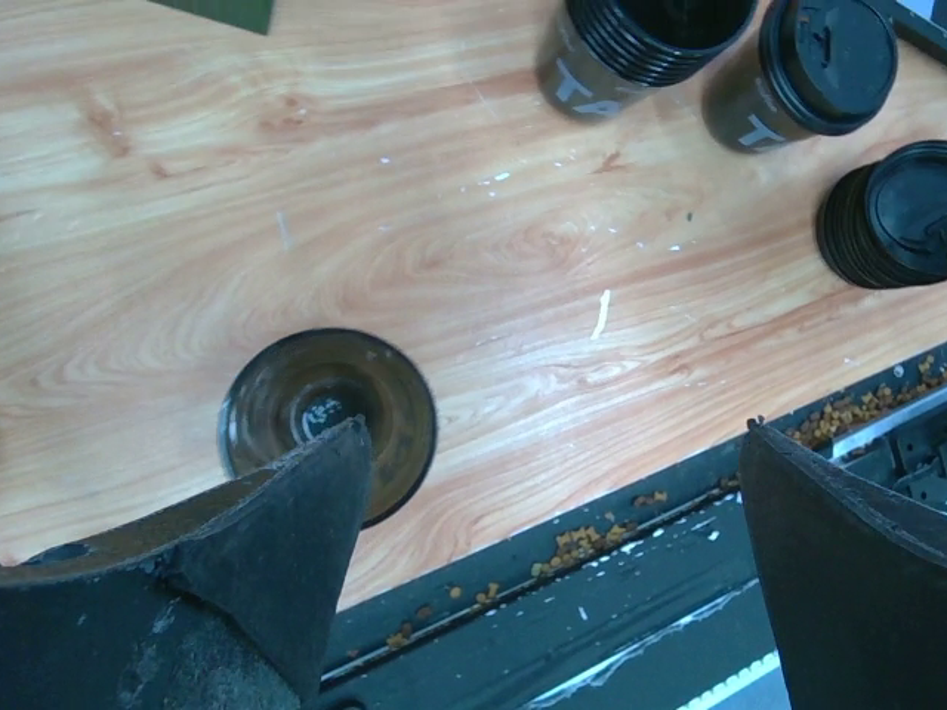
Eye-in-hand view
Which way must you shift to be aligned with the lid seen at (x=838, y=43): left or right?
right
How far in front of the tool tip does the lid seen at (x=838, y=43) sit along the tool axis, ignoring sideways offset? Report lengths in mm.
285 mm
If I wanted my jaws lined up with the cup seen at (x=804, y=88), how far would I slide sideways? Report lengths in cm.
right by 13 cm
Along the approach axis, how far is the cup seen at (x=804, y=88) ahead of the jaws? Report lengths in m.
0.26 m
